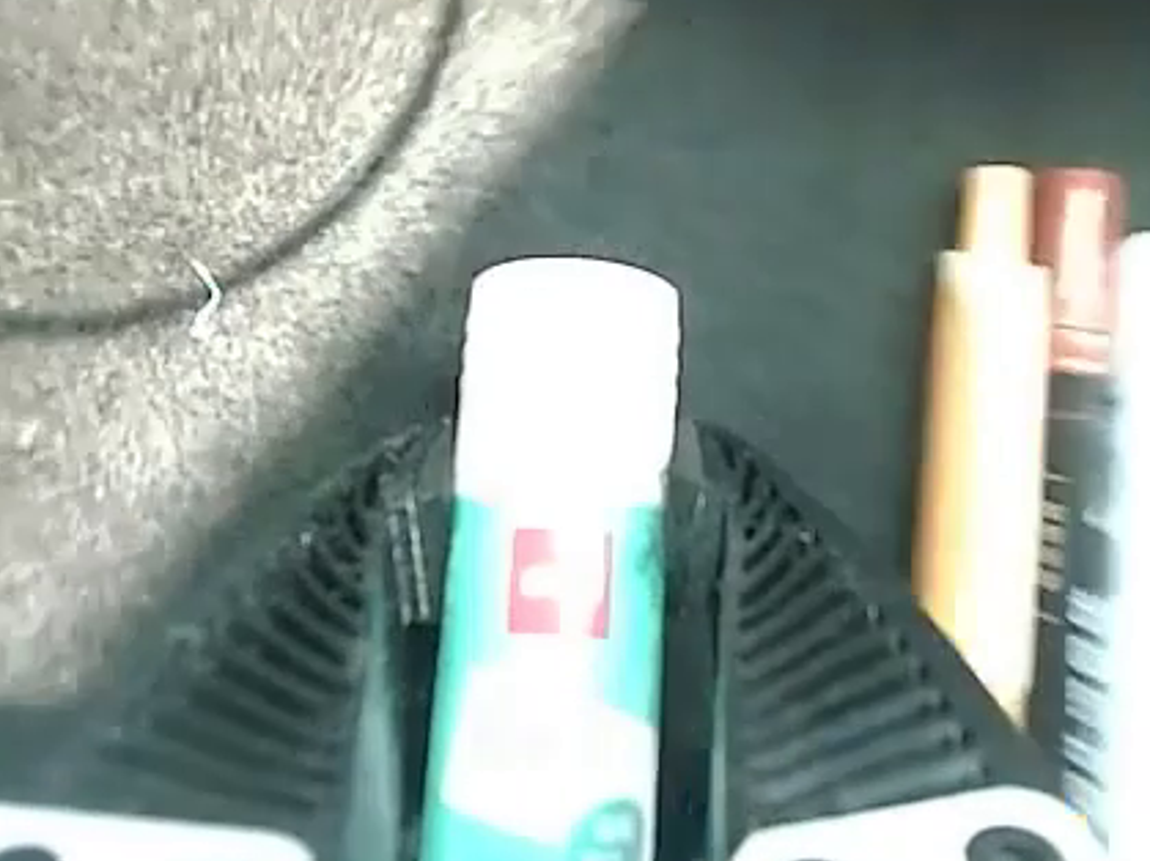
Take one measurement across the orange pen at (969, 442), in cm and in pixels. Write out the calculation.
True size ≈ 1.5 cm
Endpoints: (923, 440), (1044, 447)
Size in the image = sqrt((1044 - 923)^2 + (447 - 440)^2) = 121 px
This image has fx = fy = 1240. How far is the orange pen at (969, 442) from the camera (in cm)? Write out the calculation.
Depth = focal length * true size / size in the image = 1240 * 1.5 / 121 = 15.4 cm
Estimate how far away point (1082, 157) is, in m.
0.180
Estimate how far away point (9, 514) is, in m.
0.154
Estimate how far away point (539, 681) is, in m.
0.112
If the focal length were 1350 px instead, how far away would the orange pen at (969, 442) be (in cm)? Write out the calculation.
Depth = focal length * true size / size in the image = 1350 * 1.5 / 121 = 16.7 cm
